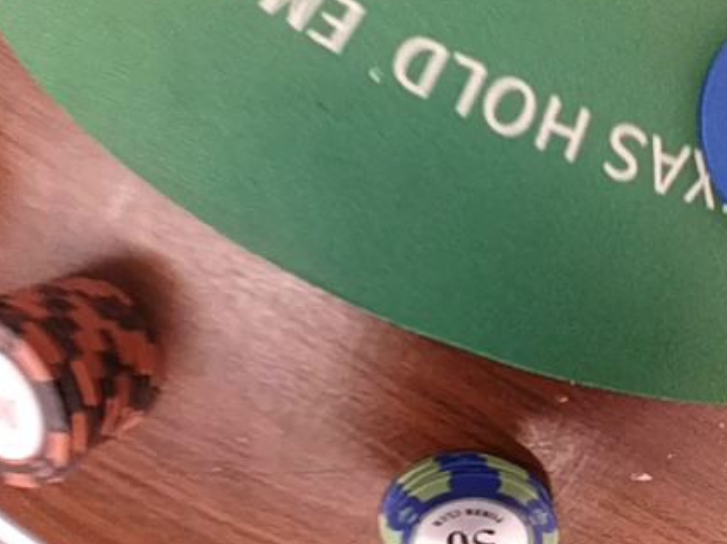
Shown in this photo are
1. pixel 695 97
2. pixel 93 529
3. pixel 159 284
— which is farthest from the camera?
pixel 93 529

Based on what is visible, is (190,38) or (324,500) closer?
(190,38)

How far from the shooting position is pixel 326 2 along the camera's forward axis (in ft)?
0.34

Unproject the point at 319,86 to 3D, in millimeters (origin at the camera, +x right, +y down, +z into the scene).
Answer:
(-9, -35, 109)

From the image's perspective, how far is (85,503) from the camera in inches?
5.86

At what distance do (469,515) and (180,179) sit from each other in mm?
93

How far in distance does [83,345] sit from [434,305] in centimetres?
7.2

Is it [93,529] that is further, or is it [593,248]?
[93,529]

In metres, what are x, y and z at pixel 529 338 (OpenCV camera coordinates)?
(0.033, 0.013, 0.114)

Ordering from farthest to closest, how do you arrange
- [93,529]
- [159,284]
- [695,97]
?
1. [93,529]
2. [159,284]
3. [695,97]

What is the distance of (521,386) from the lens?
0.12 meters

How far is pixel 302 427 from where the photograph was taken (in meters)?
0.13

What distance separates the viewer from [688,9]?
0.304ft

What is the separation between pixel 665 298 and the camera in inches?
4.22

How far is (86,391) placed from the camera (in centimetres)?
10.6

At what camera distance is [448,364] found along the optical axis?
12.0cm

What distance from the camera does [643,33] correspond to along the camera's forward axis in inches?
3.77

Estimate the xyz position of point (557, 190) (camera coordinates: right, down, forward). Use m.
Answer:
(0.036, -0.016, 0.106)

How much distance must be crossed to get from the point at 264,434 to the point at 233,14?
0.09 m

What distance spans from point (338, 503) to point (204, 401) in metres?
0.04

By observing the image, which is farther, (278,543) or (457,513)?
(278,543)

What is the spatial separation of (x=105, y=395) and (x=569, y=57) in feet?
0.37

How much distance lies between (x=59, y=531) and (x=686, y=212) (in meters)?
0.19
